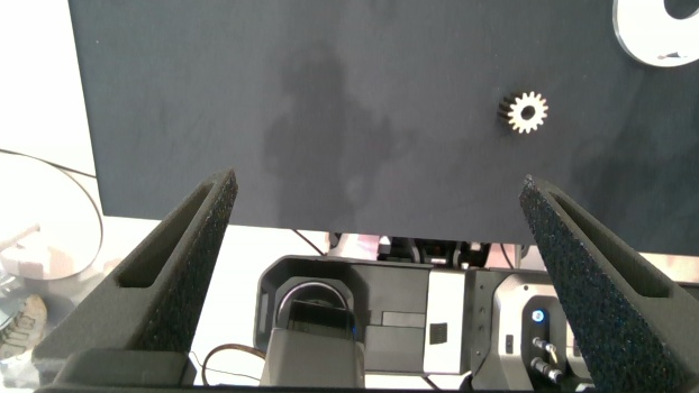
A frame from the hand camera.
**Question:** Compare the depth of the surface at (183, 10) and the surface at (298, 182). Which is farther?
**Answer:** surface at (298, 182)

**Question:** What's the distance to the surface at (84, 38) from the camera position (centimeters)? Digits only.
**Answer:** 34.5

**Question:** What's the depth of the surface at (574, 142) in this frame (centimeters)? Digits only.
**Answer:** 41.1

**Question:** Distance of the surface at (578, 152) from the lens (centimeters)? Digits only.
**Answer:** 41.6

